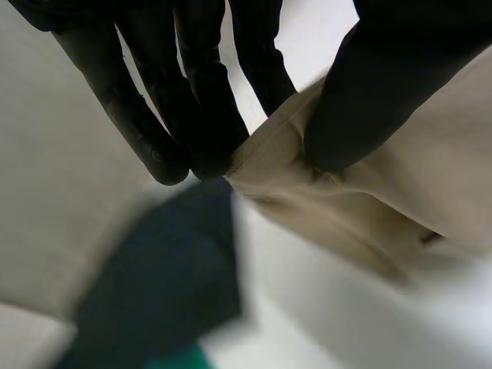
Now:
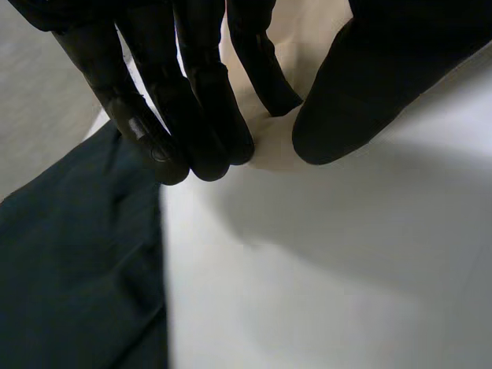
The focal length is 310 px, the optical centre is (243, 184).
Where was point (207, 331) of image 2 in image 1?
[268, 277]
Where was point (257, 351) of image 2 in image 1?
[291, 283]
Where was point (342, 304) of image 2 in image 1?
[328, 265]
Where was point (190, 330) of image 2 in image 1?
[259, 277]
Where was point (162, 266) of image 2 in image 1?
[244, 249]
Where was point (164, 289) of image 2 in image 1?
[245, 260]
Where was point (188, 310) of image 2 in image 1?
[259, 268]
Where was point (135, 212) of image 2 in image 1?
[227, 221]
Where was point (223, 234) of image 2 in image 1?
[278, 236]
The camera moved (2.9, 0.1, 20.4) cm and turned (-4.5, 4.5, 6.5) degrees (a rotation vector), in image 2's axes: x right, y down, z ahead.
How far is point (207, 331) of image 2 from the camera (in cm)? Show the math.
In image 1: (268, 277)
Lens distortion: small
Without the rotation = (268, 277) rotated by (4.5, -4.5, -6.5) degrees = (252, 249)
Disparity in y = 249 − 331 = -82 px
Pixels from centre = 249 − 184 = 65 px
Depth = (focal length × move down − pixels from centre × move ahead) ÷ disparity = (310 × 0.1 − 65 × 20.4) ÷ (-82) = (31 − 1326) ÷ (-82) = -1295 ÷ (-82) = 15.8 cm
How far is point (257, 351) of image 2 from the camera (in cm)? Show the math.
In image 1: (291, 283)
Lens distortion: small
Without the rotation = (291, 283) rotated by (4.5, -4.5, -6.5) degrees = (275, 251)
Disparity in y = 251 − 351 = -100 px
Pixels from centre = 251 − 184 = 67 px
Depth = (focal length × move down − pixels from centre × move ahead) ÷ disparity = (310 × 0.1 − 67 × 20.4) ÷ (-100) = (31 − 1366.8) ÷ (-100) = -1335.8 ÷ (-100) = 13.4 cm
